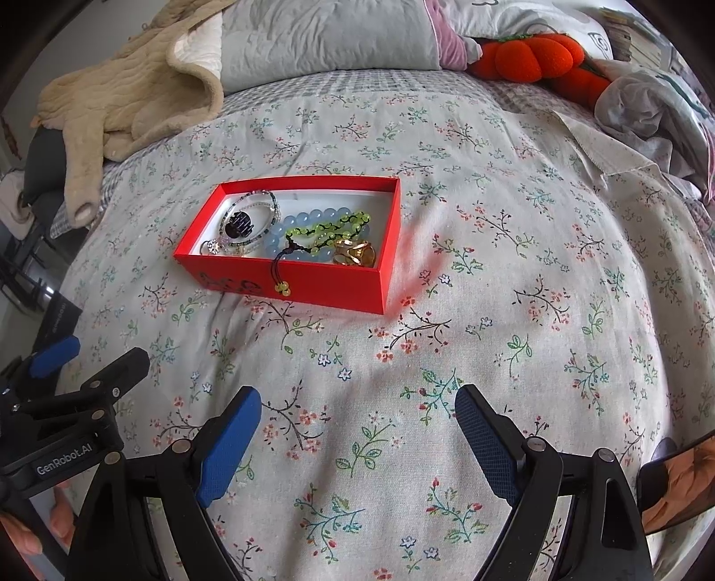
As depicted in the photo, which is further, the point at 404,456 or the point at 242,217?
the point at 242,217

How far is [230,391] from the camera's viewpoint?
18.6 centimetres

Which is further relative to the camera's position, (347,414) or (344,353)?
(344,353)

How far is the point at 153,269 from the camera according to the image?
0.26 m

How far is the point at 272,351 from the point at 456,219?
0.20 meters

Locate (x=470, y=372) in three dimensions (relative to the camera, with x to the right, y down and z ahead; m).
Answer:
(0.077, 0.039, 0.177)

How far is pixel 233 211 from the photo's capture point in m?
0.23

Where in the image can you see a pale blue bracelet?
(308, 224)

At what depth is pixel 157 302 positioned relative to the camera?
24.0 cm

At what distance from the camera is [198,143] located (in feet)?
1.25

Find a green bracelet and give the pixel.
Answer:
[330,230]

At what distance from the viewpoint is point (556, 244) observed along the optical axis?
0.21 m

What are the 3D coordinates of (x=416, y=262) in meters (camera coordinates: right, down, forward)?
(0.048, -0.043, 0.224)

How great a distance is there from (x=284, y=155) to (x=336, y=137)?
81 mm

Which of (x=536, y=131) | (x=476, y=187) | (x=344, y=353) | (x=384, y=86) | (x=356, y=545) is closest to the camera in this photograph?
(x=356, y=545)

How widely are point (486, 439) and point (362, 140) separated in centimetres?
39.6

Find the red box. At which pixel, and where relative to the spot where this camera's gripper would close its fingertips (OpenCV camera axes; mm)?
(286, 286), offset (-50, -55, 52)

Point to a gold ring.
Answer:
(355, 253)

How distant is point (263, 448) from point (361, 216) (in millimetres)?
173

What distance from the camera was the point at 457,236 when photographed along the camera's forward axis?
0.23 metres

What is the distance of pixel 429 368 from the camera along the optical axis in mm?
182
